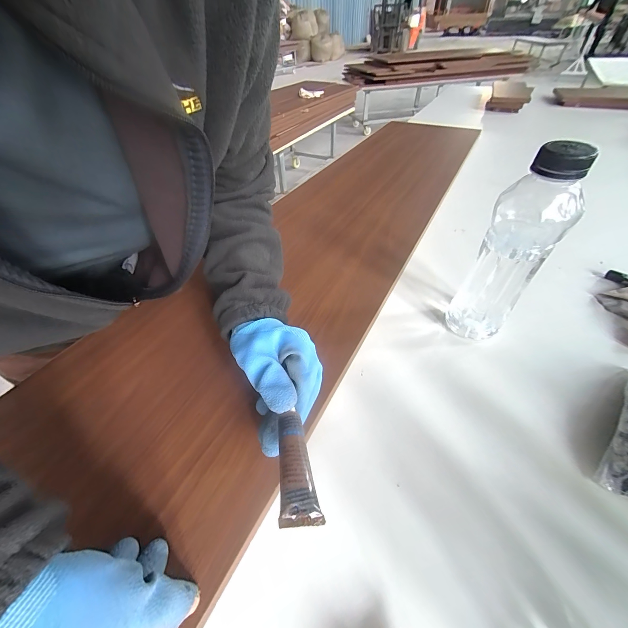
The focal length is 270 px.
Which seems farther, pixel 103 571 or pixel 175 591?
pixel 175 591

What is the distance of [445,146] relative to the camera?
90.4cm

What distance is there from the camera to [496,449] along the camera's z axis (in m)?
0.28

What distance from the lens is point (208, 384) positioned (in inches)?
12.44

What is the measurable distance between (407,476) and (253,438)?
153 mm

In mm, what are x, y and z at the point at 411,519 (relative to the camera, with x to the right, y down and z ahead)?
(86, 180, 241)

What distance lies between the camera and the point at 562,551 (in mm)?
225

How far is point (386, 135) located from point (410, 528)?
108.4 centimetres

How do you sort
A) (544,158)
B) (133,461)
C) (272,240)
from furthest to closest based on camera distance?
(272,240) → (133,461) → (544,158)

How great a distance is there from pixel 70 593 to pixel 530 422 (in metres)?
0.39

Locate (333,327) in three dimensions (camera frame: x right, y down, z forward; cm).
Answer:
(2.6, 1.8, 36.7)

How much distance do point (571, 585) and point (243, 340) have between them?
32.8 centimetres

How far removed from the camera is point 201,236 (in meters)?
0.23

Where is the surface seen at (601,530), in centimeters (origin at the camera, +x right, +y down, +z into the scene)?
(24.4, 18.3, 23.2)

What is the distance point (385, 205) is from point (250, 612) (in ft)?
2.15

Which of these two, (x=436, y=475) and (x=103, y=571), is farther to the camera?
(x=436, y=475)

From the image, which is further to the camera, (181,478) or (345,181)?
(345,181)

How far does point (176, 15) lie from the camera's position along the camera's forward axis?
0.487 feet

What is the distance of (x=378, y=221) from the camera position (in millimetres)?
559

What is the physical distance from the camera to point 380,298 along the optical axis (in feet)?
1.32

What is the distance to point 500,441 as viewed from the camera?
286mm

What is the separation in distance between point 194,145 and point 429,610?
0.37m

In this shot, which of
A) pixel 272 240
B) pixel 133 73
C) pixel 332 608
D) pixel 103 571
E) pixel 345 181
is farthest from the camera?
pixel 345 181
